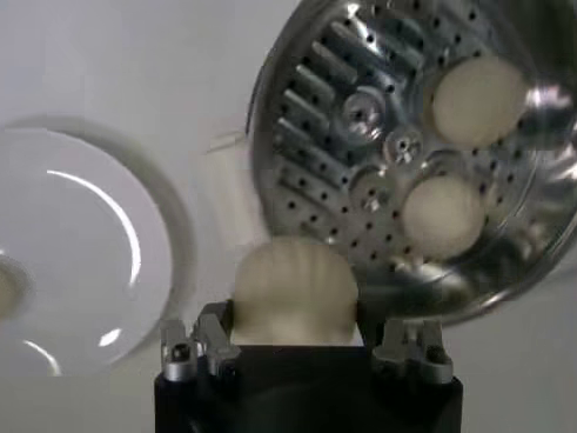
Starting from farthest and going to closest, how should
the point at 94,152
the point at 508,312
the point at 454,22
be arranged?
the point at 508,312
the point at 94,152
the point at 454,22

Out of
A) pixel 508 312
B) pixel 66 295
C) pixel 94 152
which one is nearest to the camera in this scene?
pixel 94 152

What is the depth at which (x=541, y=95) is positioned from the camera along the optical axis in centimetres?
36.3

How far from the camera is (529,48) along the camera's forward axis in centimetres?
35.4

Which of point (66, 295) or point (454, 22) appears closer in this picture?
point (454, 22)

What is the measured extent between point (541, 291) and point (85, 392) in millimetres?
691

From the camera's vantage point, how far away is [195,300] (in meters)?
0.524

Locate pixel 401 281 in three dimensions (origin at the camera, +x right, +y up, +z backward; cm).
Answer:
(11.6, -6.7, -40.0)

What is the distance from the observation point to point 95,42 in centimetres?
43.8

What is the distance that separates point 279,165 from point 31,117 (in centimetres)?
31.8

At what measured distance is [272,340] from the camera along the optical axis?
21.8 centimetres

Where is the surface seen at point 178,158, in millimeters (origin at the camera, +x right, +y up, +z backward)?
(-139, 73, -479)

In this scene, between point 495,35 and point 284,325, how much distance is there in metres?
0.327

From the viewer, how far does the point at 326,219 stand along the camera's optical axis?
376 millimetres

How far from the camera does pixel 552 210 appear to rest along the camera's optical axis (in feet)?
1.171

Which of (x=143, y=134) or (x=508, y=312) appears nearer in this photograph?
(x=143, y=134)

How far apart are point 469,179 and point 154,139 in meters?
0.360

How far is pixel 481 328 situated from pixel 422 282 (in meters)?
0.273

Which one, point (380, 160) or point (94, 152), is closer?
point (380, 160)

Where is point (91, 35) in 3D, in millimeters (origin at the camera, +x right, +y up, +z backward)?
(-229, 209, -436)

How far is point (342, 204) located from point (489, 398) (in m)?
0.486

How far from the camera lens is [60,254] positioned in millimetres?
482

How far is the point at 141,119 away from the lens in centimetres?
46.3
